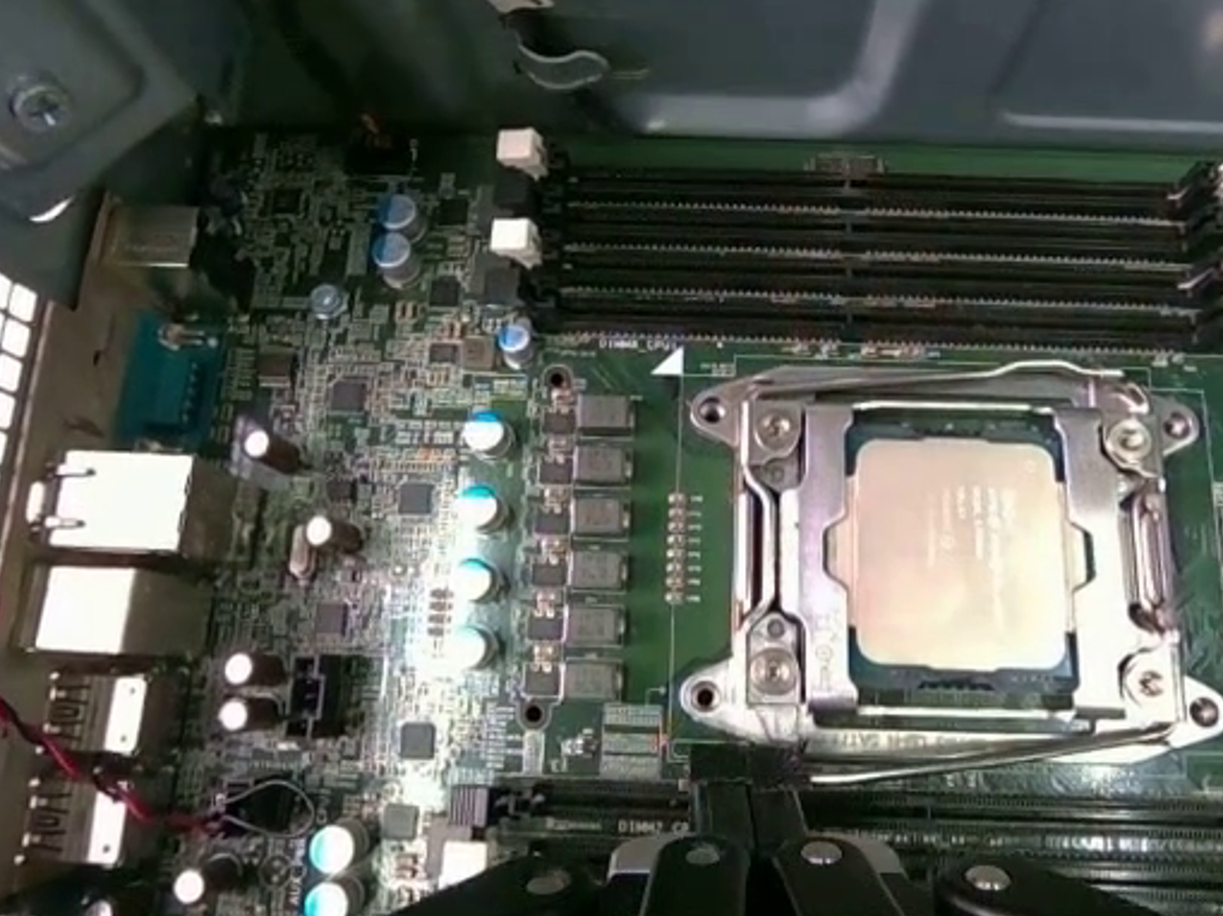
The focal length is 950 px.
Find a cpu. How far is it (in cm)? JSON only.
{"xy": [960, 550], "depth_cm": 17.8}
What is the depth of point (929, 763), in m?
0.175
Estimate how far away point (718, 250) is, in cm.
20.2
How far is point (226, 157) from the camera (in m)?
0.209
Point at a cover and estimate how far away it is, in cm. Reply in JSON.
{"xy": [1101, 463], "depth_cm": 18.3}
